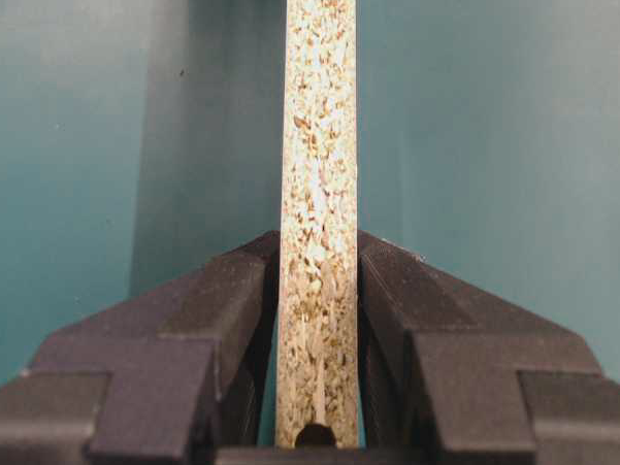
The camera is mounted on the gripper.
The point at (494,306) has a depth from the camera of 10 cm.
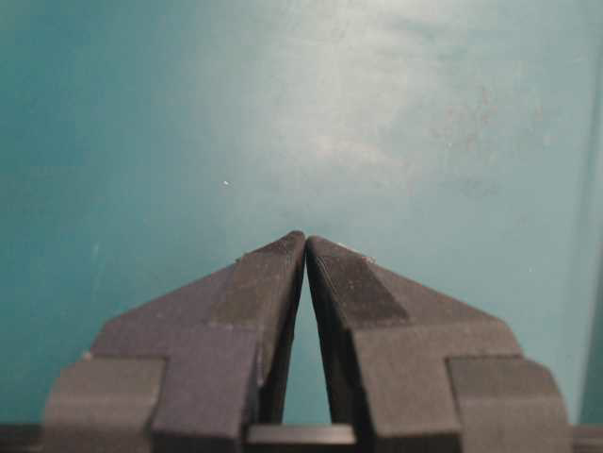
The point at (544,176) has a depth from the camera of 22 cm.
